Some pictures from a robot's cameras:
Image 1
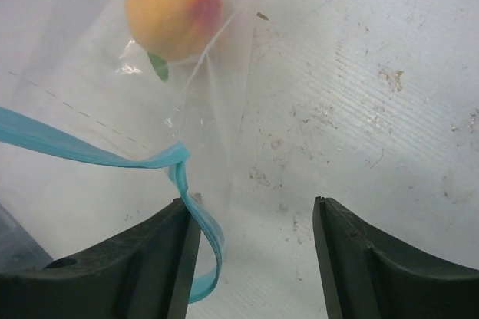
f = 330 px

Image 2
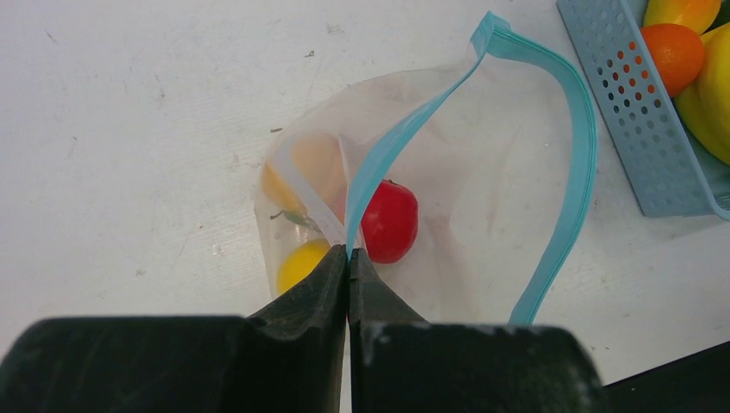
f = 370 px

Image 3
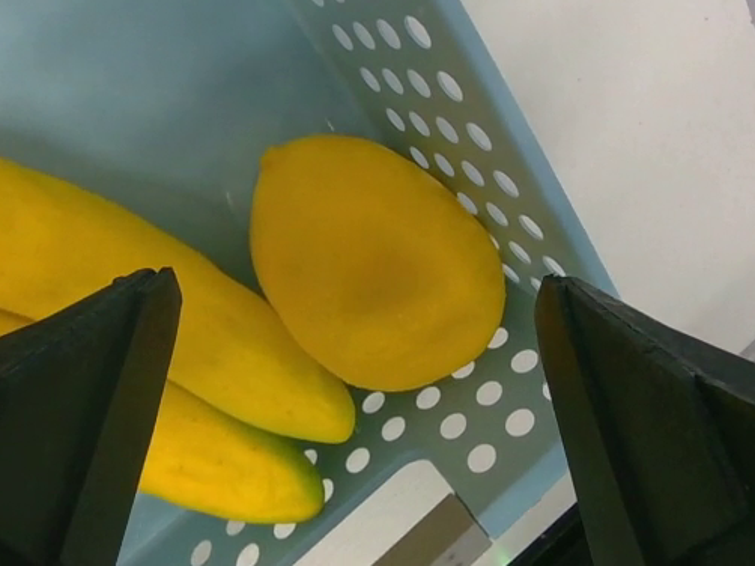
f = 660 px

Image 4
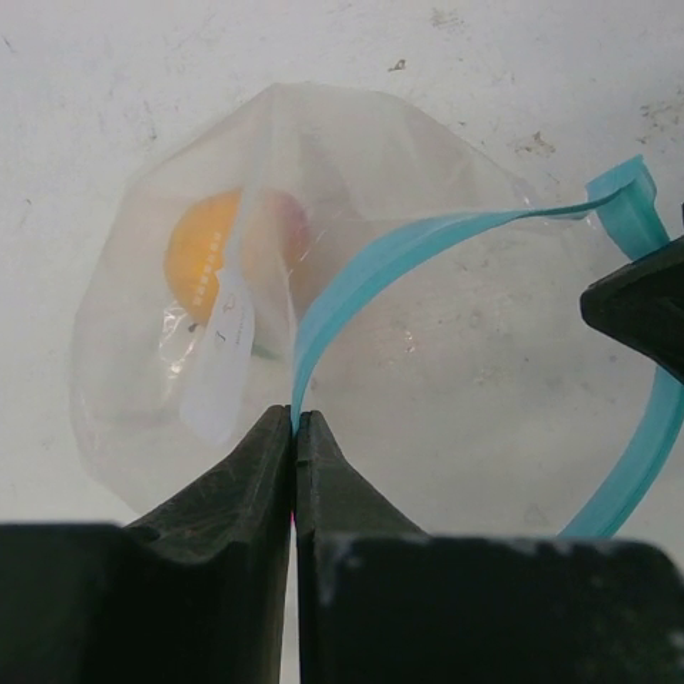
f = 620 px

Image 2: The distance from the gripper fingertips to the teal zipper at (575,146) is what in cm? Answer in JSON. {"value_cm": 35.9}
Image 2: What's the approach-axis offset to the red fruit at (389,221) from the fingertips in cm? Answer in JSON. {"value_cm": 10.3}
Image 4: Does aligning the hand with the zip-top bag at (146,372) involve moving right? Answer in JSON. {"value": false}
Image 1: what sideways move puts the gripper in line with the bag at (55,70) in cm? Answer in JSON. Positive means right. {"right_cm": -23.7}
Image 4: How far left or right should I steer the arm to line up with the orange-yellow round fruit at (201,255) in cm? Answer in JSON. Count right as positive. {"right_cm": -6.0}
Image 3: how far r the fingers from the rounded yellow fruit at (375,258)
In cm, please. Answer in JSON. {"value_cm": 2.5}
